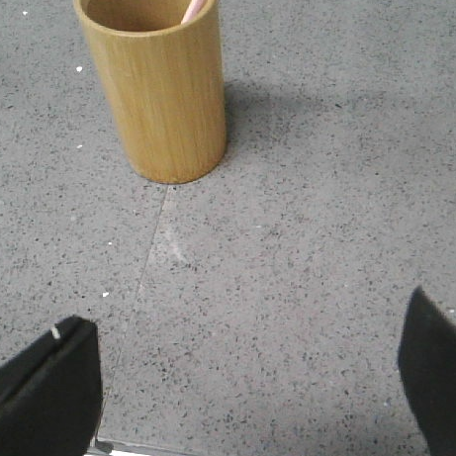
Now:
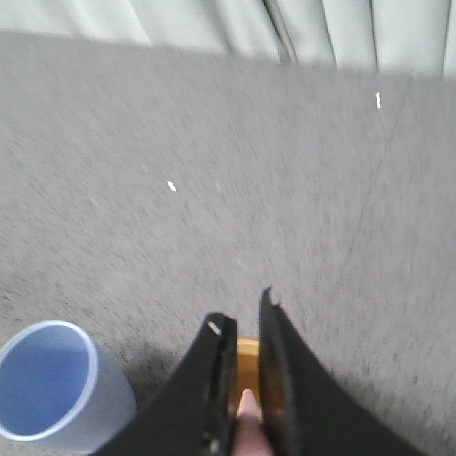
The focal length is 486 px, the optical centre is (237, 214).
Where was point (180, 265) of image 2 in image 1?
[53, 35]
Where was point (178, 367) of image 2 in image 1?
on the gripper
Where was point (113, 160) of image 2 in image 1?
out of view
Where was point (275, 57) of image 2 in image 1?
out of view
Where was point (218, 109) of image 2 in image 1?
out of view
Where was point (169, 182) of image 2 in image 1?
out of view
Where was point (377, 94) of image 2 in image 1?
out of view
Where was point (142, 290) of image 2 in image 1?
[16, 58]
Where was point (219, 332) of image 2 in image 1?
on the gripper
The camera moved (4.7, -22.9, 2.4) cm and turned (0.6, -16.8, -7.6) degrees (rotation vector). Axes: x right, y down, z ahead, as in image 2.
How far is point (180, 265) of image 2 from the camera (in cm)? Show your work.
In image 1: (53, 35)
Lens distortion: small
With the camera's turn undone = (53, 35) rotated by (-0.6, 16.8, 7.6) degrees = (226, 38)
Shift in y = 38 - 265 = -227 px
Pixels from centre = 38 - 214 = -176 px
Depth = (focal length × move down - pixels from centre × move ahead) / shift = (486 × (-22.9) - (-176) × 2.4) / (-227) = (-11129.4 - (-422.4)) / (-227) = -10707 / (-227) = 47.2 cm
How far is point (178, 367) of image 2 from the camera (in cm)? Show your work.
In image 1: it moves with the camera, so can't triangulate
Estimated depth ≈ 8.8 cm
